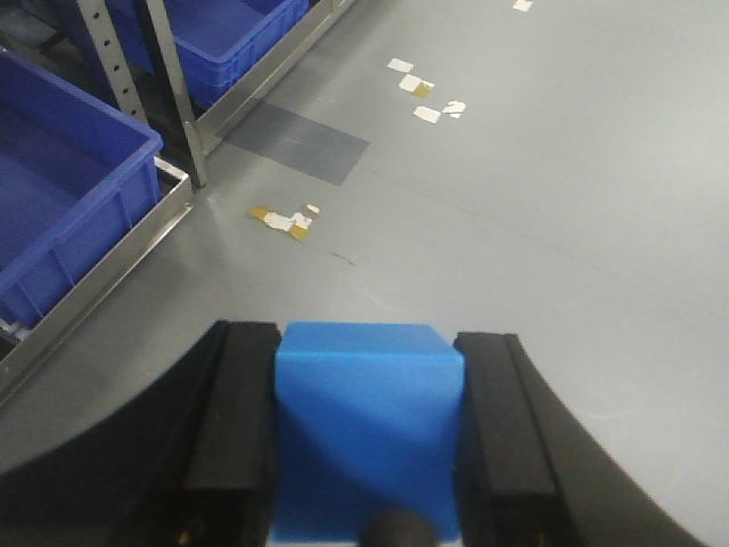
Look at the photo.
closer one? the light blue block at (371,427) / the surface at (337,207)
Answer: light blue block at (371,427)
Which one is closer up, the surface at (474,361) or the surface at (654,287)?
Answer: surface at (474,361)
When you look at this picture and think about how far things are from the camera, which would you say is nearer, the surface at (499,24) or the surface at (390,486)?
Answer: surface at (390,486)
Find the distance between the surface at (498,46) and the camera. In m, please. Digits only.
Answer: 1.71
